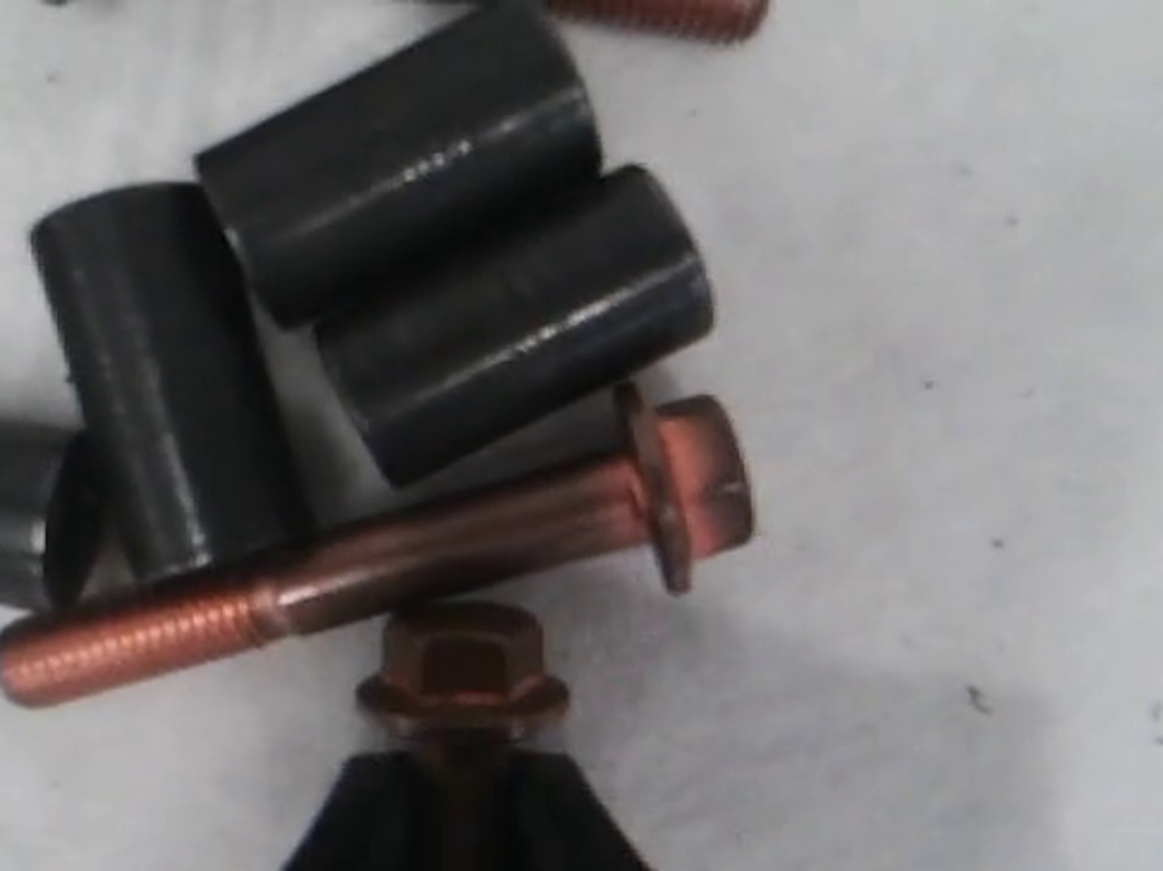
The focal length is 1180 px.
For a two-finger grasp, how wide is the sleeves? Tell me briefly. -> About 17 millimetres.
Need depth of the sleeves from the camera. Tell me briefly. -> 104 millimetres or so.
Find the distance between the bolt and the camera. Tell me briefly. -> The camera is 107 millimetres from the bolt.
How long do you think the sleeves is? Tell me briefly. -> About 34 millimetres.
